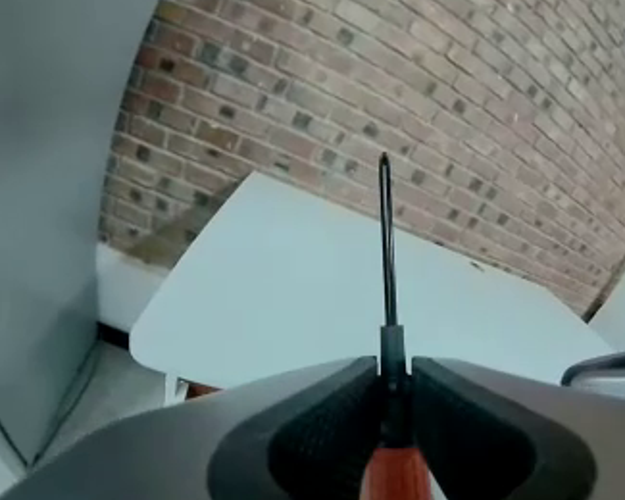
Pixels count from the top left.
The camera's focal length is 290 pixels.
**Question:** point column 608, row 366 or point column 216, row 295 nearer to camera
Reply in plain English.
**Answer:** The closer one is point column 608, row 366.

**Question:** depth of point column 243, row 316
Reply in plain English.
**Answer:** 338 millimetres from the camera.

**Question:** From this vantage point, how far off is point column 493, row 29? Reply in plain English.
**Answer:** Roughly 564 millimetres from the viewpoint.

